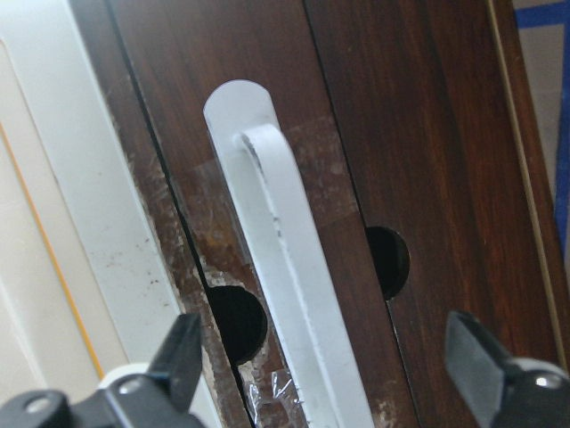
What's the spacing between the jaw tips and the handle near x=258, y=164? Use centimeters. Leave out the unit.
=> 6
